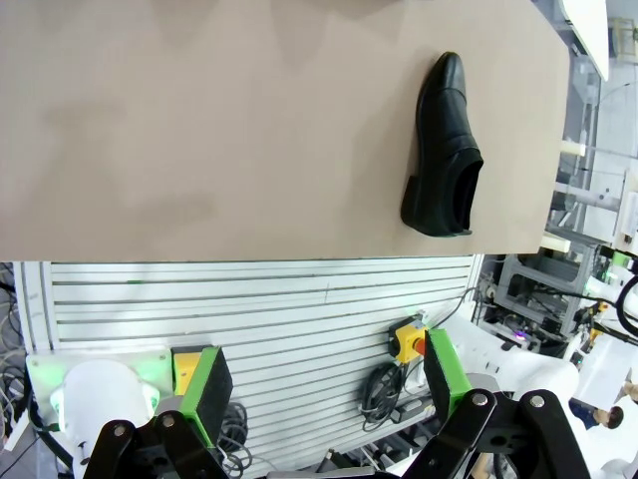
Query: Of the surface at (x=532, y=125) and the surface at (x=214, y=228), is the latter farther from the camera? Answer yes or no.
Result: No.
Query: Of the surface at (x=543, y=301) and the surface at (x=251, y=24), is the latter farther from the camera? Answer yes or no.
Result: No.
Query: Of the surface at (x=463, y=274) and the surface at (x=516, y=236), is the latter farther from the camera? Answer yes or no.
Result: No.
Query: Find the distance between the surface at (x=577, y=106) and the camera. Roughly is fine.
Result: 109 inches.
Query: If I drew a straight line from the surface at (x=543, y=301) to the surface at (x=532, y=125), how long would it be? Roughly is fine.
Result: 78 inches.
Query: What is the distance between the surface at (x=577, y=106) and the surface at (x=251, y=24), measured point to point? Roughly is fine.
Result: 149 inches.
